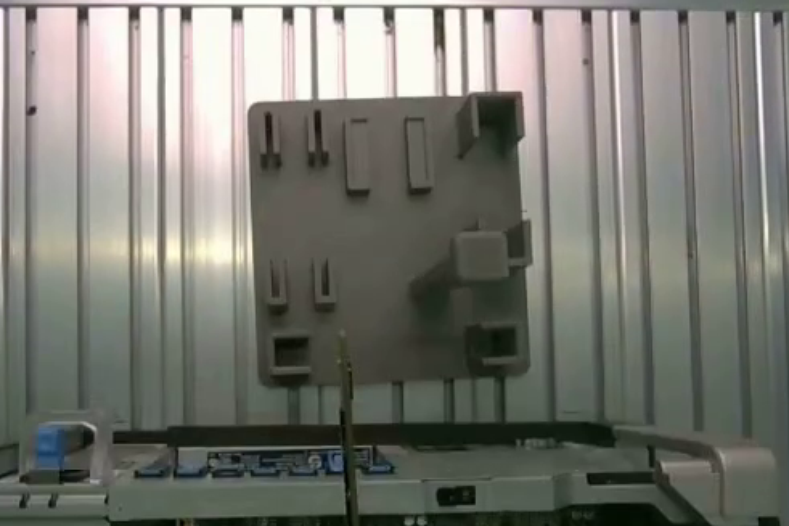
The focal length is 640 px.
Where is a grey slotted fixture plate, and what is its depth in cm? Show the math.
Location: (391, 232)
Edge pixels: (385, 101), (398, 380)
Span in the image = √((398 − 385)² + (380 − 101)²) = 279 px
Physical span ≈ 21.3 cm
Depth = focal length × physical span ÷ span in the image = 640 × 21.3 ÷ 279 = 48.9 cm
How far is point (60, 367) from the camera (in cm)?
47.9
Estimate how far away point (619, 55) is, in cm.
50.3
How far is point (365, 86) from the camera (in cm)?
49.5
